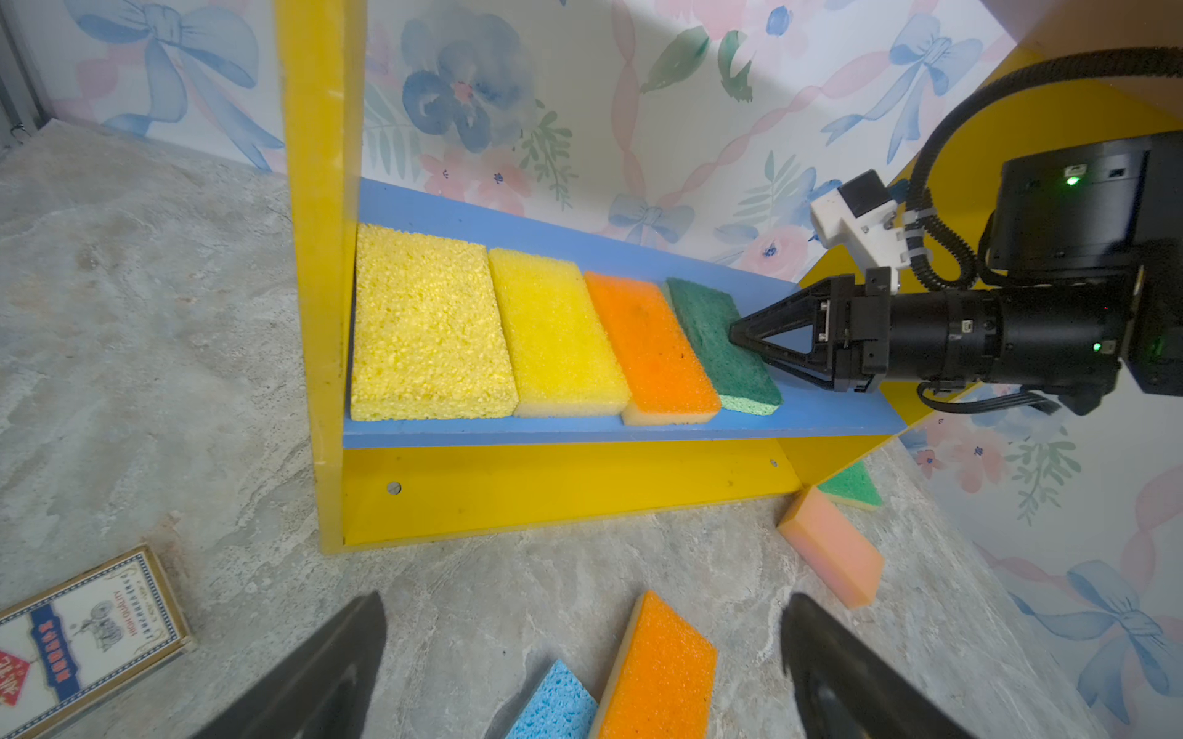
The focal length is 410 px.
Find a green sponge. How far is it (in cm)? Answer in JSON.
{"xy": [704, 309], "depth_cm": 34.3}
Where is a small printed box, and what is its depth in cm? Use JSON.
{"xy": [117, 642], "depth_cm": 20.4}
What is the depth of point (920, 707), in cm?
6.2
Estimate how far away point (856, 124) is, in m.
0.60
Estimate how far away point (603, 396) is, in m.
0.24
